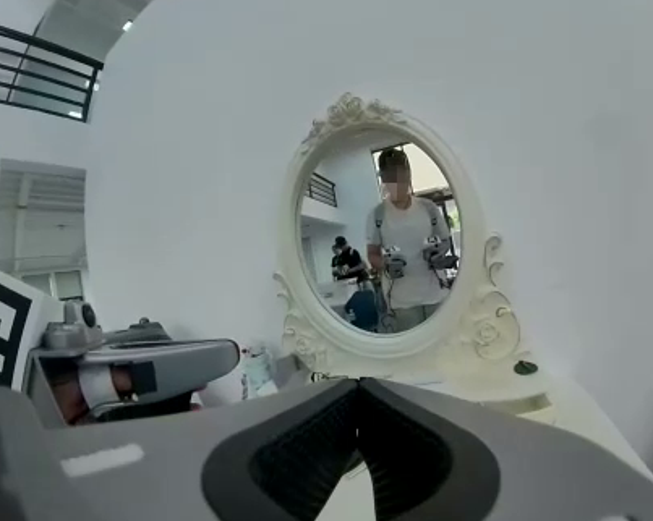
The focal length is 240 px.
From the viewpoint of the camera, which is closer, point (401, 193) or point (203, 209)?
point (401, 193)

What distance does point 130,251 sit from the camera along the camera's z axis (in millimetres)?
1209

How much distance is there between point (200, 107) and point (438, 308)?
1.166 metres

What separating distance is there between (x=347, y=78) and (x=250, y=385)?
0.985m

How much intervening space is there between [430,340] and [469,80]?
27.33 inches

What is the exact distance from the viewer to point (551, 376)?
1.460 ft

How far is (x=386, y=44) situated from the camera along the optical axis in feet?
1.861

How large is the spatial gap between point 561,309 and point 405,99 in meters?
0.684

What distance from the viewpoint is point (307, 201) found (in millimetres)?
732

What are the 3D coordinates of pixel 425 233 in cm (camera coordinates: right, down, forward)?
(25.4, -7.0, 59.7)

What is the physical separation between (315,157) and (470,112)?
44.1 centimetres

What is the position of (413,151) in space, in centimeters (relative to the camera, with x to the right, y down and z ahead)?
(22.5, -29.1, 58.6)

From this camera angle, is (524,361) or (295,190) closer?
(524,361)

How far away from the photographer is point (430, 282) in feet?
1.956

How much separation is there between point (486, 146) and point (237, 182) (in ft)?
2.490

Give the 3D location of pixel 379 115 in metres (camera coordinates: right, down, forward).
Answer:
(0.132, -0.381, 0.575)

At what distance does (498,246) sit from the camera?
48.8 centimetres

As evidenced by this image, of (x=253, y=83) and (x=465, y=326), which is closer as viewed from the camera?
(x=465, y=326)

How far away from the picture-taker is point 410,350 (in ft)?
1.893

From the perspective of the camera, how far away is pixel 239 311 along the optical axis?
0.834 metres

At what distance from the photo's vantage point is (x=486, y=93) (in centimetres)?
47.5
